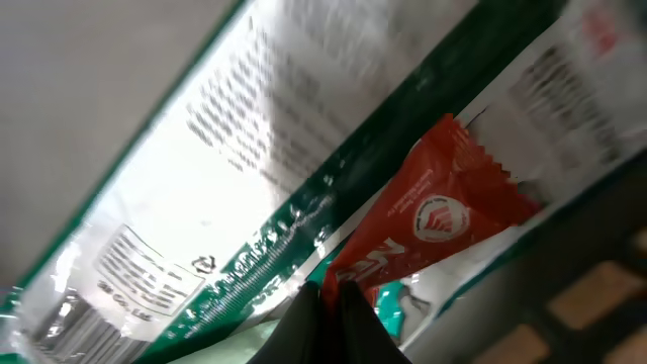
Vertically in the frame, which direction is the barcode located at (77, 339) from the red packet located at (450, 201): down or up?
down

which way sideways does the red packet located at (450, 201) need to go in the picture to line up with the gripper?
left

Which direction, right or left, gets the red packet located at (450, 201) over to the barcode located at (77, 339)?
left

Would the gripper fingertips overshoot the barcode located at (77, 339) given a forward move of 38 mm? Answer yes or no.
yes

